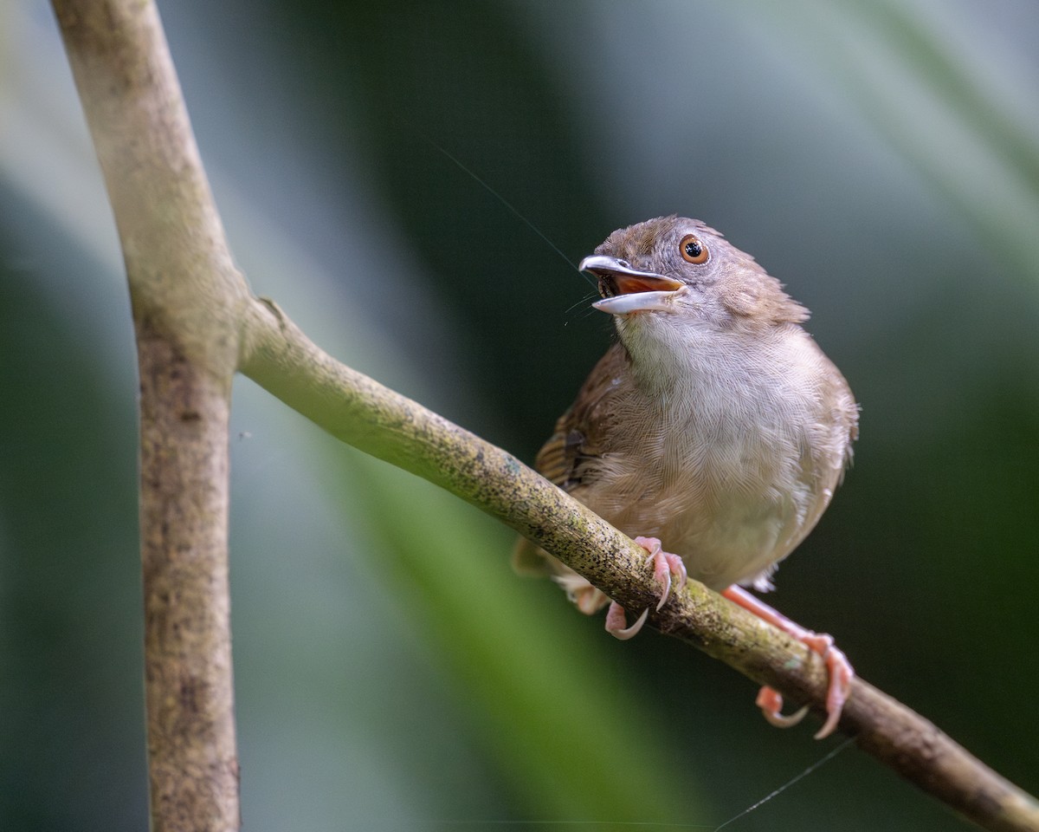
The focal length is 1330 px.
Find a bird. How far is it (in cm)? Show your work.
Location: (705, 427)
Edge pixels: (667, 219), (775, 723)
Size in pixels = sqrt((775 - 667)^2 + (723 - 219)^2) = 515 px
True size: about 9.3 cm
Distance from the camera = focal length * true size / size in pixels = 1330 * 9.3 / 515 = 24.0 cm
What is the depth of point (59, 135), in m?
0.19
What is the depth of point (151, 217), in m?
0.17
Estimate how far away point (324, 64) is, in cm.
20.2
